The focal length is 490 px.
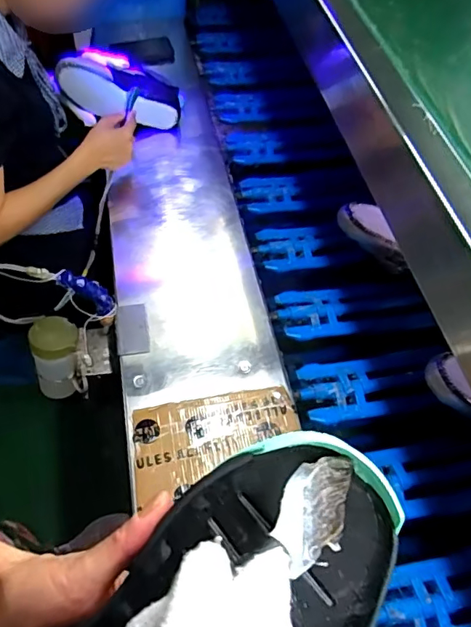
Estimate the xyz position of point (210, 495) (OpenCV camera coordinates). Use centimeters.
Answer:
(-1.3, 8.7, 24.3)

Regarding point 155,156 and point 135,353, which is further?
point 155,156

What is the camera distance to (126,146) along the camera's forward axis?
33.42 inches

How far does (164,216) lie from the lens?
88.4 cm

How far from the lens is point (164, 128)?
3.285 feet

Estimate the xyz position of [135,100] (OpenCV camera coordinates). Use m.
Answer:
(-0.194, -0.409, 0.911)

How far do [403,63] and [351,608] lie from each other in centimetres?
48.8

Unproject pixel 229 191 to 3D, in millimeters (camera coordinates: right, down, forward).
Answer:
(-15, -230, 913)

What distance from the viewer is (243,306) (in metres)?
0.795

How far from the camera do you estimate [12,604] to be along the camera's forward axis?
245mm

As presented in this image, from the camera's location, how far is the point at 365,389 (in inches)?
31.03

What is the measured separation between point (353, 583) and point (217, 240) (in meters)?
0.681

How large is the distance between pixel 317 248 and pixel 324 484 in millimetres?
731

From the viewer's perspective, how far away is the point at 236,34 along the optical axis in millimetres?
1263

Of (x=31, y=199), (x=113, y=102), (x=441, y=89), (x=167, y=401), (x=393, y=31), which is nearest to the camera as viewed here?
(x=441, y=89)

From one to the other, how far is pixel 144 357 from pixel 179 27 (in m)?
1.017

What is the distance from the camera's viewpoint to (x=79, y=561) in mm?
249

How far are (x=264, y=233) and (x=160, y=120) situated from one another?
330 millimetres

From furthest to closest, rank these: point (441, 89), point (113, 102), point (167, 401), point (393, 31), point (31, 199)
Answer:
point (113, 102), point (31, 199), point (167, 401), point (393, 31), point (441, 89)

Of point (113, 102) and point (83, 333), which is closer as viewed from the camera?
point (83, 333)

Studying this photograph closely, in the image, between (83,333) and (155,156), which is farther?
(155,156)

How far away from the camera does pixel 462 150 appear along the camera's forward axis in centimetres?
44.3

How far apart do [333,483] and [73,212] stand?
2.931 feet
